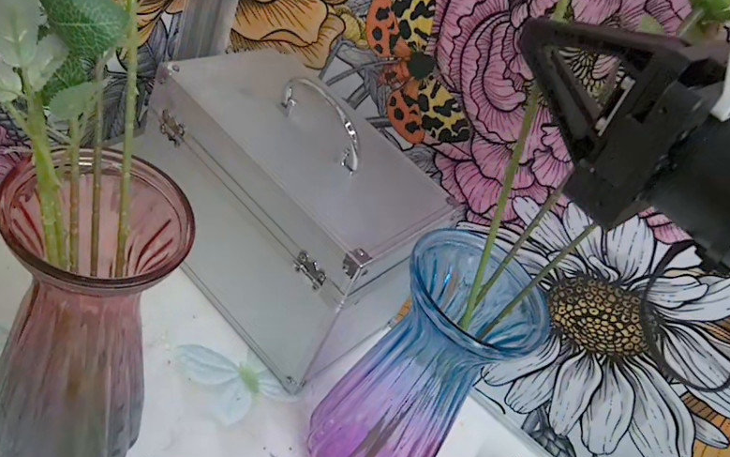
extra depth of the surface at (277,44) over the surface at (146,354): 17.3 cm
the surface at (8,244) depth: 30.1 cm
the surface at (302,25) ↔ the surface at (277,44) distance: 4.1 cm
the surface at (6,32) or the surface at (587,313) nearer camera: the surface at (6,32)
